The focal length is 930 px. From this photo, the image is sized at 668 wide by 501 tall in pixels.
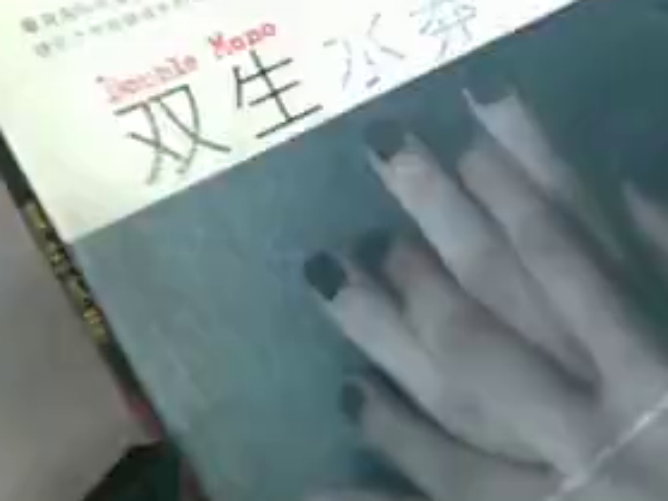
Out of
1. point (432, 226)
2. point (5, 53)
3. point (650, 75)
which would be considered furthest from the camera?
point (650, 75)

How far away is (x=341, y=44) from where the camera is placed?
0.201 m

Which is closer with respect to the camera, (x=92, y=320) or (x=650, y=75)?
(x=92, y=320)

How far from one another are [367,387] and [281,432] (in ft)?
0.064

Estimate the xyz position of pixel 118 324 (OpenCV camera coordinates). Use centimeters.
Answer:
(-3.8, 1.3, 17.8)

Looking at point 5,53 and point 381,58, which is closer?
point 5,53

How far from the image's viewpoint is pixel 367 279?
19.6 cm

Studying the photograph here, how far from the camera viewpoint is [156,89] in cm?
18.8

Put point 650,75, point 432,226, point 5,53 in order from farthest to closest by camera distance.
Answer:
point 650,75 > point 432,226 > point 5,53

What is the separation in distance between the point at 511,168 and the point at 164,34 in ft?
0.263

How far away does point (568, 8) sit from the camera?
0.715 ft

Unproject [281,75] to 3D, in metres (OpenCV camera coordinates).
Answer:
(-0.011, -0.037, 0.196)

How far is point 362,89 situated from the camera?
20.1 centimetres

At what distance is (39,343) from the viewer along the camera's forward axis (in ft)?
0.705

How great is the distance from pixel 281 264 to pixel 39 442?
0.222ft

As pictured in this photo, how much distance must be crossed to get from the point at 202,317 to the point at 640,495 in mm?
106

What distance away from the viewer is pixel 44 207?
178 mm

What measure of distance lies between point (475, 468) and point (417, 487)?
1.3cm

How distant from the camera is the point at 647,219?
0.219m

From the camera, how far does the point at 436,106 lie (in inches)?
8.11

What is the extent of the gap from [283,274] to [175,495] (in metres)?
0.052

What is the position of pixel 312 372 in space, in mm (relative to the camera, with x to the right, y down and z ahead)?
(-4, 24, 189)

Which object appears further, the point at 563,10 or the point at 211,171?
the point at 563,10
